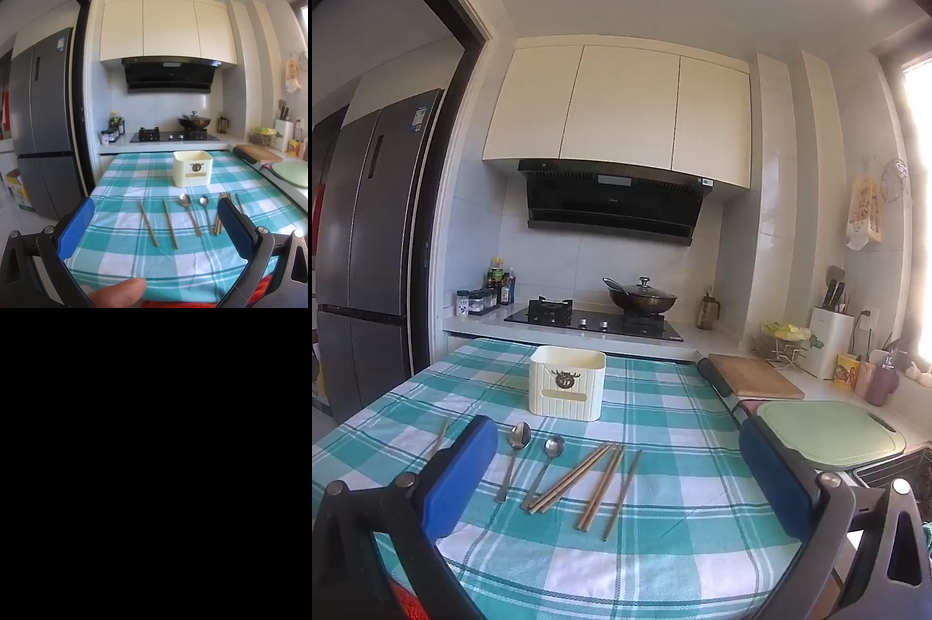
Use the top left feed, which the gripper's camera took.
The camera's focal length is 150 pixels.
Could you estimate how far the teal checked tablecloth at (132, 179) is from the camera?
Its depth is about 69.8 cm.

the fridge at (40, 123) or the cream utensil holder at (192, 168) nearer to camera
The cream utensil holder sits closer.

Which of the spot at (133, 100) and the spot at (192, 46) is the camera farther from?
I think the spot at (133, 100).

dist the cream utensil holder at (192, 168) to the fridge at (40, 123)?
Around 120.7 cm, point to point.

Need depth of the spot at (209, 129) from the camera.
Its depth is about 161.9 cm.

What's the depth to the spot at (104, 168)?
111.7 cm.

